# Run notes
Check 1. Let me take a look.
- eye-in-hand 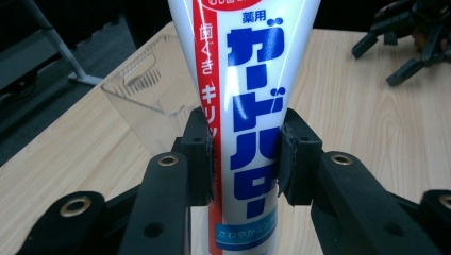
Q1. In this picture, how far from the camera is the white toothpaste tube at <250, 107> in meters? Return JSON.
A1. {"estimate_m": 0.084}

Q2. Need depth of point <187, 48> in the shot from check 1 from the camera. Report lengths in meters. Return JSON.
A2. {"estimate_m": 0.081}

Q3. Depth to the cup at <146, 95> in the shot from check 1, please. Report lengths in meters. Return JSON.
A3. {"estimate_m": 0.282}

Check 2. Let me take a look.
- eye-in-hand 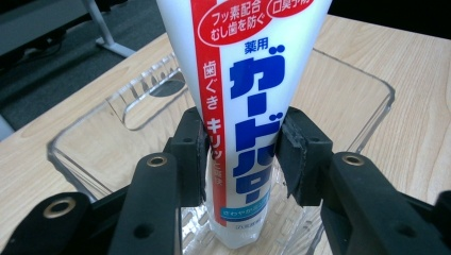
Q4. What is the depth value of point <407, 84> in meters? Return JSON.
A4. {"estimate_m": 0.252}

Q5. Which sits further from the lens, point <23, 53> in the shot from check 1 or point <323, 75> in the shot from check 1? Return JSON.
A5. {"estimate": "point <23, 53> in the shot from check 1"}

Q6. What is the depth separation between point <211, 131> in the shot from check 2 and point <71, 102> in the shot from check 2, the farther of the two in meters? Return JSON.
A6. {"estimate_m": 0.180}

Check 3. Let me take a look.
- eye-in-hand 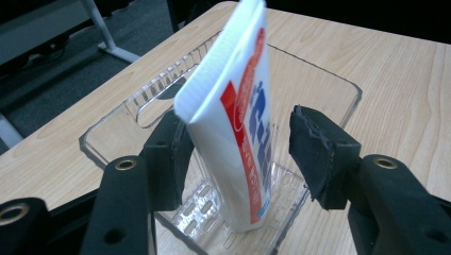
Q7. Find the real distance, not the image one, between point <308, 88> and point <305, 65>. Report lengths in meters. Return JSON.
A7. {"estimate_m": 0.019}

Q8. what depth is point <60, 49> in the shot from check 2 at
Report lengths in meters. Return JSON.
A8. {"estimate_m": 1.499}

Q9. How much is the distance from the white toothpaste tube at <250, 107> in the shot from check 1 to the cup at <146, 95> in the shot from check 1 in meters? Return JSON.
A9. {"estimate_m": 0.226}

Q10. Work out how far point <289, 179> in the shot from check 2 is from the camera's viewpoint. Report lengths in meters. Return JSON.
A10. {"estimate_m": 0.088}

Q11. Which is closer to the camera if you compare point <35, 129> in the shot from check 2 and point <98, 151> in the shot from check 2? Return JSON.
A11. {"estimate": "point <98, 151> in the shot from check 2"}

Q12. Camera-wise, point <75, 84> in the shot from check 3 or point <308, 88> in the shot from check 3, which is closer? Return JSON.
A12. {"estimate": "point <308, 88> in the shot from check 3"}

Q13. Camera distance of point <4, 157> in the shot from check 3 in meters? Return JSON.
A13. {"estimate_m": 0.243}

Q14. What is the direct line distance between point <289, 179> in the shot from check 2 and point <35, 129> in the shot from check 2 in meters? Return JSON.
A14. {"estimate_m": 0.274}

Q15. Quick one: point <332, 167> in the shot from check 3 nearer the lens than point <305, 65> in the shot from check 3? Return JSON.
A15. {"estimate": true}

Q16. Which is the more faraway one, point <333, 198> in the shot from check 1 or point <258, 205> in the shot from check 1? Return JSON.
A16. {"estimate": "point <258, 205> in the shot from check 1"}

